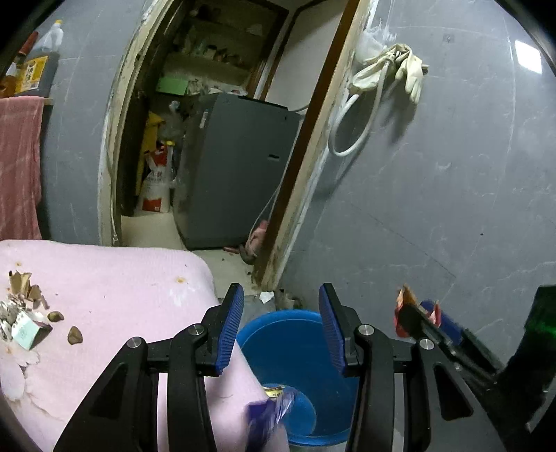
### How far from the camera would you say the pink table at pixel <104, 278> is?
~7.8 inches.

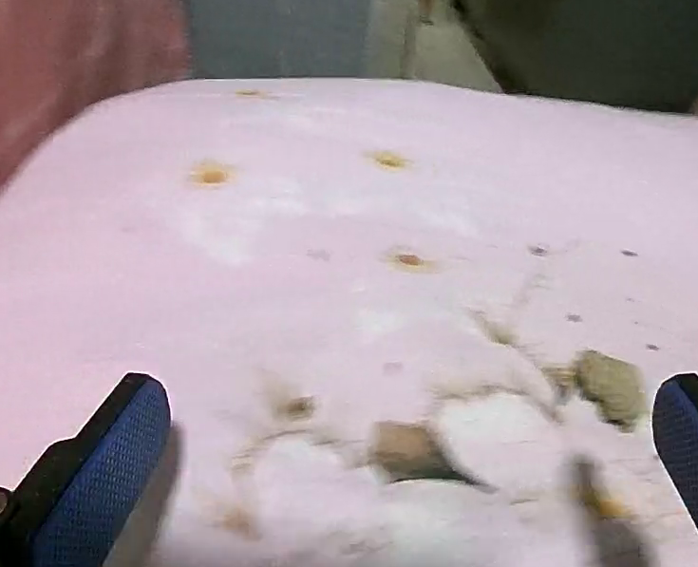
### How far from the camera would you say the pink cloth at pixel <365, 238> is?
~7.6 inches.

